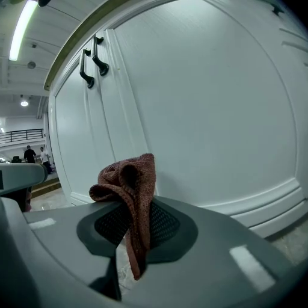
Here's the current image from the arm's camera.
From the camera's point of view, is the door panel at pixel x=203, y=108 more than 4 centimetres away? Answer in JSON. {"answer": true}
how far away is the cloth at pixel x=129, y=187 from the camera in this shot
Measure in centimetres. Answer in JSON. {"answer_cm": 9}
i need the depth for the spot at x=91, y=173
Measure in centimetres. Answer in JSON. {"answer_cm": 15}
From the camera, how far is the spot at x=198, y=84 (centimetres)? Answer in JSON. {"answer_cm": 7}
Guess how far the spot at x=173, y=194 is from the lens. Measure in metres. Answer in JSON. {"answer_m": 0.10}
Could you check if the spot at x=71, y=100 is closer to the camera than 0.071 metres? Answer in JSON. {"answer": false}
